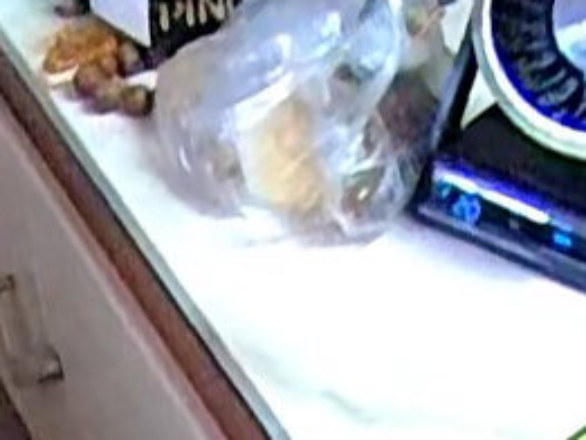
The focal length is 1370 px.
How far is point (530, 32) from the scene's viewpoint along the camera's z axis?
0.720 meters

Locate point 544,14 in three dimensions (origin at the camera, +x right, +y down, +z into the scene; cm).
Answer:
(12.6, -10.4, 71.3)

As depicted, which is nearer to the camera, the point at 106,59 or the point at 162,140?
the point at 162,140

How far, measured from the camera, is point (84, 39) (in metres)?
0.902

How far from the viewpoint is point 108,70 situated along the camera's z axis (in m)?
0.875

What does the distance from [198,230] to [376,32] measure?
0.486 ft

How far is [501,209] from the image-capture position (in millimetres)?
763

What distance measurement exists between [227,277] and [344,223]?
0.074m

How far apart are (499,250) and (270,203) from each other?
5.02 inches

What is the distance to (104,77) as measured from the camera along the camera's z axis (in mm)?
864

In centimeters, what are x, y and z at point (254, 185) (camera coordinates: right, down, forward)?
(-2.1, -1.9, 75.2)

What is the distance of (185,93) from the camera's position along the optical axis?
796mm

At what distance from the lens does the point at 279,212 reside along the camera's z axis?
760mm

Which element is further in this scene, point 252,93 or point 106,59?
point 106,59

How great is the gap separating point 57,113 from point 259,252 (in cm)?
20.2

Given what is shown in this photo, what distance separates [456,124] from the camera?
79.5 cm

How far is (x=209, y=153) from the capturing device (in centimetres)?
75.9

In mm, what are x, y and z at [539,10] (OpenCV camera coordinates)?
(124, -106, 713)

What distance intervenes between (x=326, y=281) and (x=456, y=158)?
11.0 centimetres

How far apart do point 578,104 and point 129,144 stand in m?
0.261
